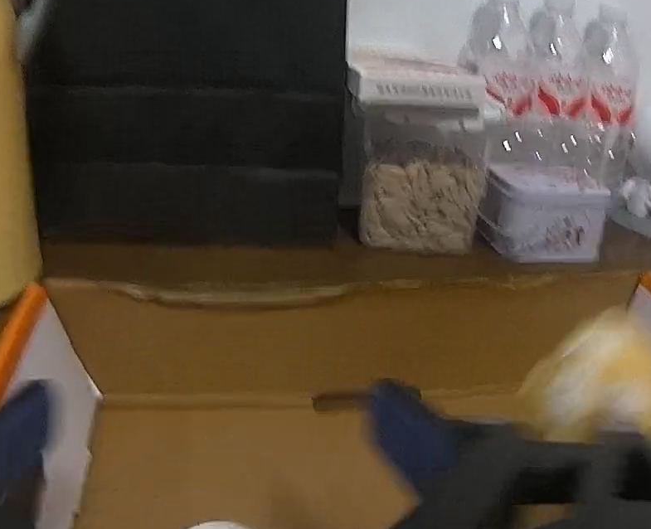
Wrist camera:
Q1. Need the farther of the spot at [108, 406] and the spot at [157, 488] from the camera.
A1. Farther: the spot at [108, 406]

Q2. Need the farther of the spot at [90, 527] and the spot at [628, 512] from the camera.
A2. Farther: the spot at [90, 527]

Q3. Need the farther of the spot at [589, 107] and the spot at [286, 522] from the camera.
A3. Farther: the spot at [589, 107]

Q4. Give me the depth of the spot at [208, 332].
A4. 0.287 meters, roughly.

